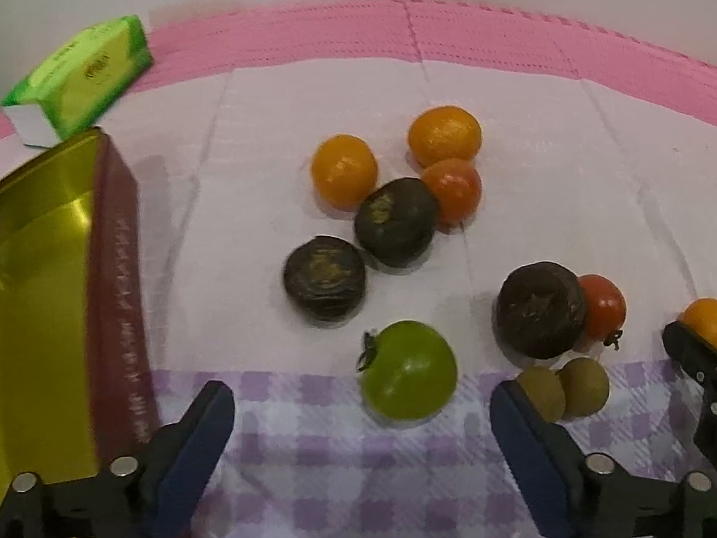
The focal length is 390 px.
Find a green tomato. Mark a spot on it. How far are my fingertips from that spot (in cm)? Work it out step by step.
Where the fingertips would meet: at (363, 383), depth ≈ 13.1 cm
Green tomato: at (408, 370), depth ≈ 12.8 cm
Ahead = object depth - fingertip depth = 12.8 - 13.1 = -0.3 cm
Right of the fingertips ≈ 1.5 cm
Down from the fingertips ≈ -0.5 cm
Distance = √(ahead² + right² + down²) = √((-0.3)² + 1.5² + (-0.5)²) = 1.6 cm
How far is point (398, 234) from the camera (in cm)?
16.6
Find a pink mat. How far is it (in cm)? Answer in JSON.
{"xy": [492, 36], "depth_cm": 30.5}
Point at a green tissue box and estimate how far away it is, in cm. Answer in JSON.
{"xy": [80, 80], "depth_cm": 22.6}
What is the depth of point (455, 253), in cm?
18.6
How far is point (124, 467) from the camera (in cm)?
6.6
